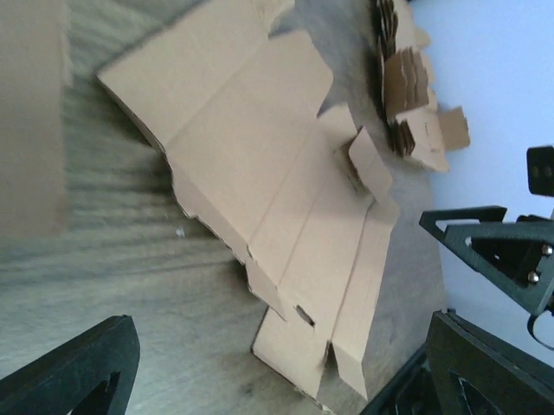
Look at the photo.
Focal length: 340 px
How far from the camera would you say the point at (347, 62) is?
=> Approximately 0.453 meters.
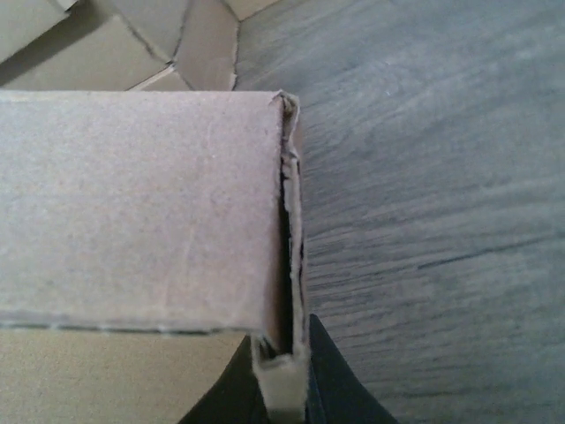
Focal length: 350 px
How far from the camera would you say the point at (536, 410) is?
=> Approximately 0.121 meters.
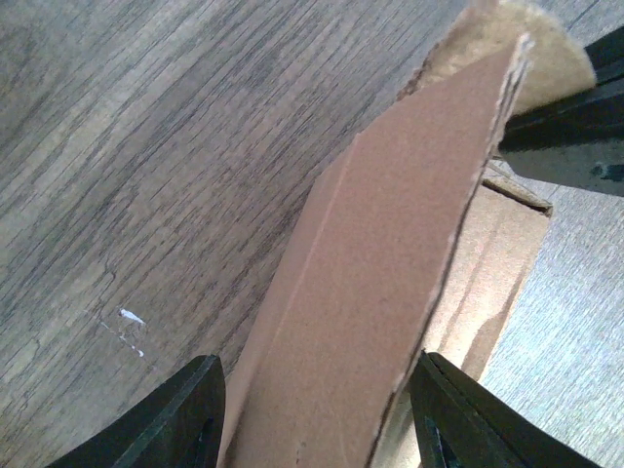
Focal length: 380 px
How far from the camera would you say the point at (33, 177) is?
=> Approximately 0.167 meters.
